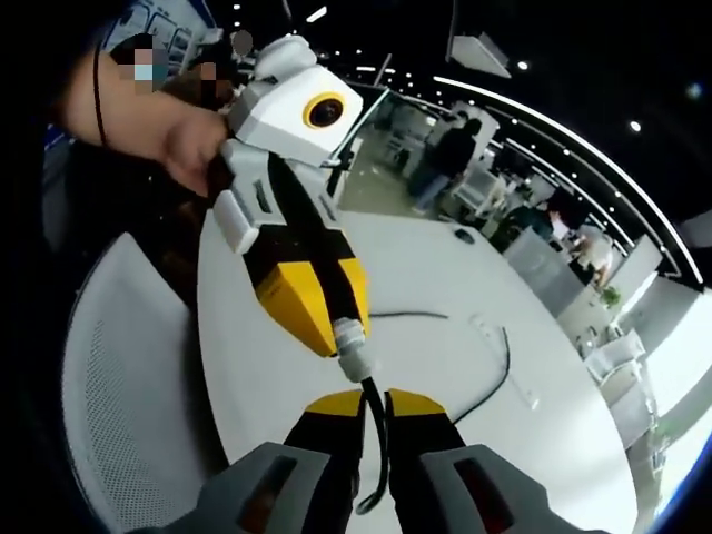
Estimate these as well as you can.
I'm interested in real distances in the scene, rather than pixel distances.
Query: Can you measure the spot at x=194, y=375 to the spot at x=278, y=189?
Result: About 11.6 inches
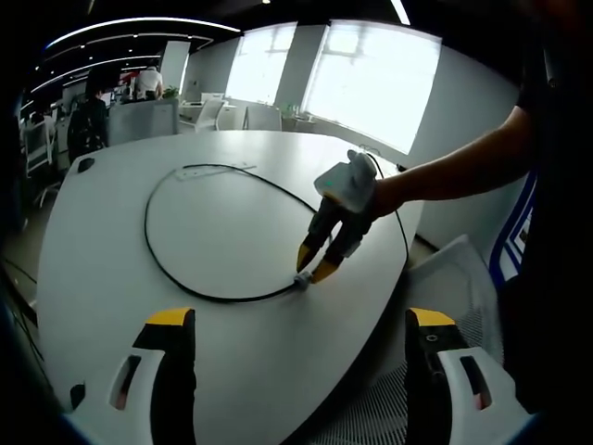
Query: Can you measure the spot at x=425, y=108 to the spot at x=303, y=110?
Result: About 74.2 inches
